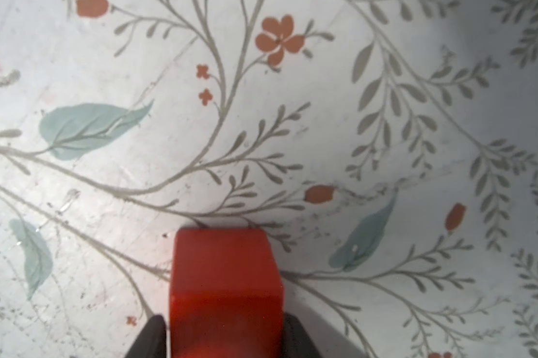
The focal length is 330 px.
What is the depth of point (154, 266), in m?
0.11
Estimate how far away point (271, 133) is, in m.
0.10
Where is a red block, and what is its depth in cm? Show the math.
Position in the image: (225, 287)
Opposite edges: (170, 337), (280, 337)
Size in the image = 280 - 170 = 110 px
Physical size ~ 2.8 cm
Distance from the camera = focal length * physical size / size in the image = 330 * 2.8 / 110 = 8.4 cm
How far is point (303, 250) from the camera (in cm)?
11.3
